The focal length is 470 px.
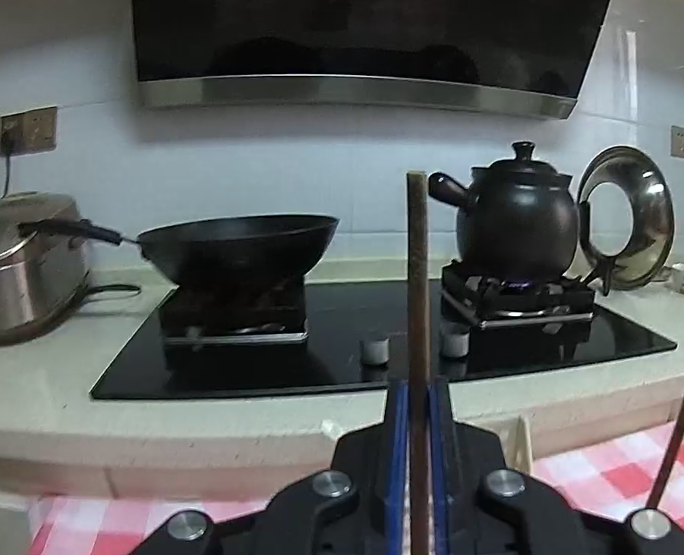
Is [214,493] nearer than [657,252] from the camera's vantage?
Yes

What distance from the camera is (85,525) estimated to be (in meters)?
0.396

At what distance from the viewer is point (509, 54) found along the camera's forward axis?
2.634ft

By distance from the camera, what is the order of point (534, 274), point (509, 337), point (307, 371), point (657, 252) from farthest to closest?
1. point (657, 252)
2. point (534, 274)
3. point (509, 337)
4. point (307, 371)

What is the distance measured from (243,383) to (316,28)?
0.607 meters

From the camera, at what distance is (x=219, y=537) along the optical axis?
72mm

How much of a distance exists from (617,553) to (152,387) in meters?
0.525

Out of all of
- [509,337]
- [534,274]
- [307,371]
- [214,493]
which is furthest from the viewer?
[534,274]

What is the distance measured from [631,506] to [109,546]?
0.546 metres

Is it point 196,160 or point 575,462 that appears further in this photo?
point 196,160

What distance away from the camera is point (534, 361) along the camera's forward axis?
22.08 inches

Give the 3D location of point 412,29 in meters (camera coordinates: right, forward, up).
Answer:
(0.114, 0.763, 0.453)

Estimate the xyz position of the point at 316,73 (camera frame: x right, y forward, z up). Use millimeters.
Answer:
(-56, 813, 377)

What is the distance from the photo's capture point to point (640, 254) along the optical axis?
0.803 meters

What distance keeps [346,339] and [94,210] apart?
0.662 meters

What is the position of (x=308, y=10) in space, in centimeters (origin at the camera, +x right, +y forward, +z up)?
(-7.4, 72.6, 46.3)

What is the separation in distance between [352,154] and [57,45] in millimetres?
750

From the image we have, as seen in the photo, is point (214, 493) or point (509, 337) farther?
point (509, 337)

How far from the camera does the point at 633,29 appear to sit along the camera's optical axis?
0.952m

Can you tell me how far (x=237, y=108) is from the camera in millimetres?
919

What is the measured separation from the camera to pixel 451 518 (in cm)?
7.0

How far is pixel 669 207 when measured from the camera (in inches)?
28.58

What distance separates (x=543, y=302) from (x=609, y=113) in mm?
666
